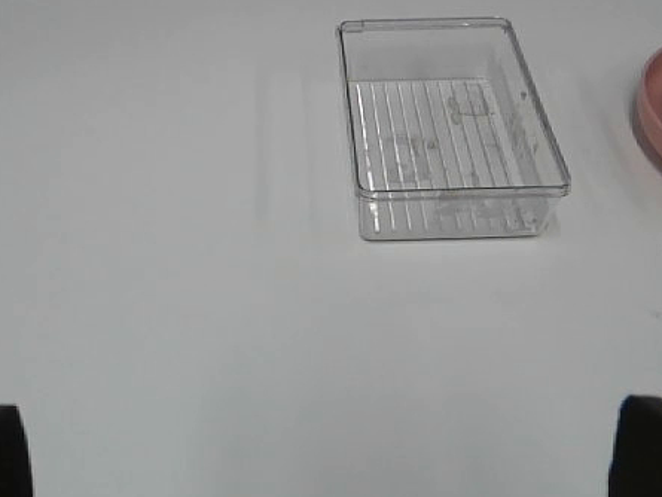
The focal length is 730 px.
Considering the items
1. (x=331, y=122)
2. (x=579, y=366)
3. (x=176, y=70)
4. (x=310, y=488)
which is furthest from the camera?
(x=176, y=70)

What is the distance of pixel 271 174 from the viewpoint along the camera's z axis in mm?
521

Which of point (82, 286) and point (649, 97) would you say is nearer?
point (82, 286)

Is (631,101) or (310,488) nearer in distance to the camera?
(310,488)

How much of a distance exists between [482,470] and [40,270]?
0.949 ft

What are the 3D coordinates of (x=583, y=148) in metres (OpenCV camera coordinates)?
(0.185, -0.074, 0.546)

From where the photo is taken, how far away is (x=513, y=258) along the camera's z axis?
0.47 metres

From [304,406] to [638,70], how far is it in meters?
0.41

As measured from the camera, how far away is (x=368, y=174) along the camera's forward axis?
0.53m

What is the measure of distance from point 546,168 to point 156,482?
1.001ft

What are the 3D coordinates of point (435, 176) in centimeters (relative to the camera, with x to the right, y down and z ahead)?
(7.4, -5.2, 52.7)

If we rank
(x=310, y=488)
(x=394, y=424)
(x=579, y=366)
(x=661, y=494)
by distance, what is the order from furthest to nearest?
(x=579, y=366) → (x=394, y=424) → (x=310, y=488) → (x=661, y=494)

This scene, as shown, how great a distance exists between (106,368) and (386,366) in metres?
0.16

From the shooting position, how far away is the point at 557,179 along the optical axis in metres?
0.46

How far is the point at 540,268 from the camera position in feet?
1.53

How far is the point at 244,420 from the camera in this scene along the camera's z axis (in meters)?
0.39

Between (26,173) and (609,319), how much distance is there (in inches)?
15.69

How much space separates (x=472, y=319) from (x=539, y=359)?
44 millimetres

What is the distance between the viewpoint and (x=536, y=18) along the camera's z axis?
66.1 centimetres

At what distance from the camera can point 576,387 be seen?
40.9cm

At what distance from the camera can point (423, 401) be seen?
0.40m

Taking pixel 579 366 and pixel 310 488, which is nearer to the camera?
pixel 310 488

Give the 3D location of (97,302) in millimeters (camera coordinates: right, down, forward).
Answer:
(-141, 33, 442)
